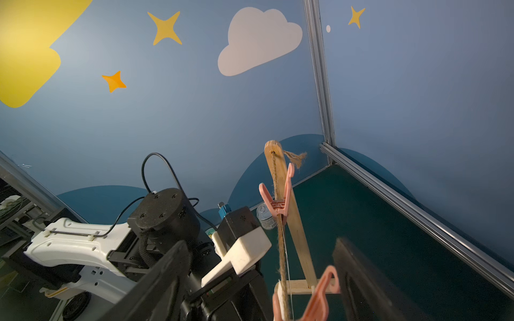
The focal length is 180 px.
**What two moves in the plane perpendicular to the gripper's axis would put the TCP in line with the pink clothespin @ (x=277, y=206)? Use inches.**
0.8 in to the right; 1.9 in down.

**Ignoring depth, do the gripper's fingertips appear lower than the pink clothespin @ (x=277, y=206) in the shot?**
Yes.

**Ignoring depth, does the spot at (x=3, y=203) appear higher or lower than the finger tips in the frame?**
Higher.

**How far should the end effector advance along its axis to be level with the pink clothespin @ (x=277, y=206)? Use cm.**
8.5 cm.

